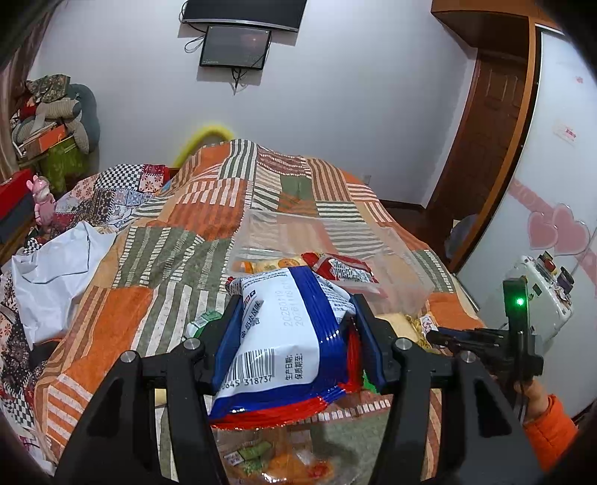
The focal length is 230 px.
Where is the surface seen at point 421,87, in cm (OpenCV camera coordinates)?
(103.6, -129.5, 141.3)

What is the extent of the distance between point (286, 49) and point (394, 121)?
3.383ft

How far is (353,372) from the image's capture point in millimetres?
86

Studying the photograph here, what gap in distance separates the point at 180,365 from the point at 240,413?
2.9 centimetres

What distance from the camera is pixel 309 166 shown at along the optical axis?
2.606ft

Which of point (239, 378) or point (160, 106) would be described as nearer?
point (239, 378)

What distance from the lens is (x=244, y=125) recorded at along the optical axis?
1.36 metres

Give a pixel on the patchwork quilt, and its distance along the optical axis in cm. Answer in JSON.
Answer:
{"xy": [123, 328], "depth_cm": 21.8}

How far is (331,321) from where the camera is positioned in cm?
9.1

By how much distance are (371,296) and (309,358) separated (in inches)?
8.16

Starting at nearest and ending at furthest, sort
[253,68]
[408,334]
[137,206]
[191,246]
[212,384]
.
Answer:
1. [212,384]
2. [408,334]
3. [191,246]
4. [137,206]
5. [253,68]

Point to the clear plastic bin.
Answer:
[410,268]

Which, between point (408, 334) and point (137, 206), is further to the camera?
point (137, 206)

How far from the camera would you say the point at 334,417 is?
6.69 inches

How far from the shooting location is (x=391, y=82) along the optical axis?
1358mm

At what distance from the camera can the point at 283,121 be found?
4.628 feet

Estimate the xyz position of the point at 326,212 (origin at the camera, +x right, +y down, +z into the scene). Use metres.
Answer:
(0.076, -0.079, 0.638)

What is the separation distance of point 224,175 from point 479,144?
6.952ft

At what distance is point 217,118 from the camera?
1.27 m

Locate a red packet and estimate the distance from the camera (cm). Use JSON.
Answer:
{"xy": [339, 266], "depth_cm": 30.7}
